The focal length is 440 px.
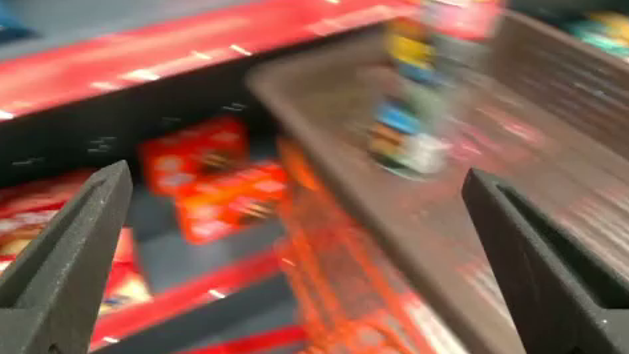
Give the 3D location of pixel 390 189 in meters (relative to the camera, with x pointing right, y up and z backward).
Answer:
(0.074, -0.013, -0.444)

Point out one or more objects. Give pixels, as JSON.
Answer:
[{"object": "cart basket", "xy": [591, 152]}]

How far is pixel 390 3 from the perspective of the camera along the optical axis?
0.466 m

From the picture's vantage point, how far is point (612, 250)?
1.374 feet

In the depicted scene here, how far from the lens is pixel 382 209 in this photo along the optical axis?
1.206ft

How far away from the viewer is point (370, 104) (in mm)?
514

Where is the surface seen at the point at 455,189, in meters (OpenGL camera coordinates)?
(0.139, -0.013, -0.451)

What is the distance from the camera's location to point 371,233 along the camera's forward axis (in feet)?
1.244

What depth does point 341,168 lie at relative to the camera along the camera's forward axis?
0.387 m

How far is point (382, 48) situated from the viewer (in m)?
0.489

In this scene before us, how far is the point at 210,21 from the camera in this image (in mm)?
389
